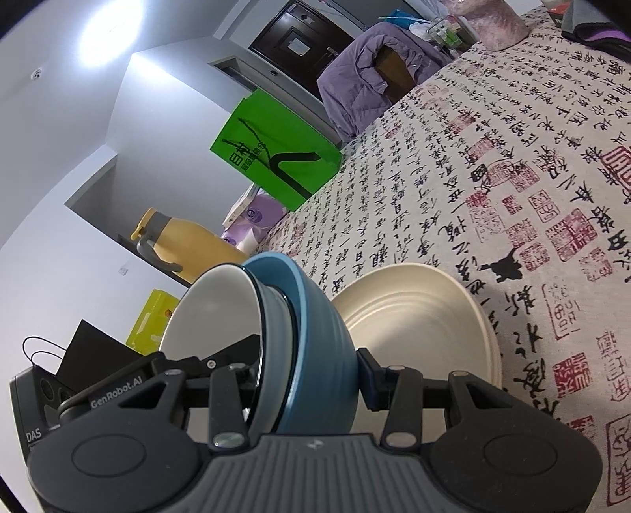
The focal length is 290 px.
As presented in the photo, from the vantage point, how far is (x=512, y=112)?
0.250 meters

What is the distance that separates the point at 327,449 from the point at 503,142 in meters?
0.338

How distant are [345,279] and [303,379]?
282 millimetres

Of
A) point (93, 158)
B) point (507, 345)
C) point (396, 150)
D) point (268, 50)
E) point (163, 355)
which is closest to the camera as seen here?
point (163, 355)

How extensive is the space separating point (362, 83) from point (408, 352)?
1.212 metres

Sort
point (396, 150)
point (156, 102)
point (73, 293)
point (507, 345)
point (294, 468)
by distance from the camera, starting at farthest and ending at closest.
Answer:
point (156, 102)
point (73, 293)
point (396, 150)
point (507, 345)
point (294, 468)

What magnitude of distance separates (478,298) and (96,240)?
336.0cm

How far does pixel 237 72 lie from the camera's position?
10.592 ft

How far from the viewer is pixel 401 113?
539 millimetres

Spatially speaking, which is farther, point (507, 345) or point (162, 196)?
point (162, 196)

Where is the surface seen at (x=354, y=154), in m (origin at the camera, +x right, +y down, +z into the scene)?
(0.089, -0.297, 0.620)

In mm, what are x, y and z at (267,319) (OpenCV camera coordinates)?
(-18, 13, 106)

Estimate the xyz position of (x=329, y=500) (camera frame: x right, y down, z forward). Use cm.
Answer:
(0.2, 3.7, 4.1)

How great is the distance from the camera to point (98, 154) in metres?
2.755

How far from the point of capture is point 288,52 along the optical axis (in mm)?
3675

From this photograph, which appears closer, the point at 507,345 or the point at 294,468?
the point at 294,468

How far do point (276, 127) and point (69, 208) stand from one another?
10.472 feet

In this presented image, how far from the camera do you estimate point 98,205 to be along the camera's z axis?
3472 millimetres

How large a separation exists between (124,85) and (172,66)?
0.631 m

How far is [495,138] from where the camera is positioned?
259 millimetres

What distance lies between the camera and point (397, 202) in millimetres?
363

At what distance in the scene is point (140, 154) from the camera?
293.5 centimetres

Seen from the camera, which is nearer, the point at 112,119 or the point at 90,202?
the point at 112,119
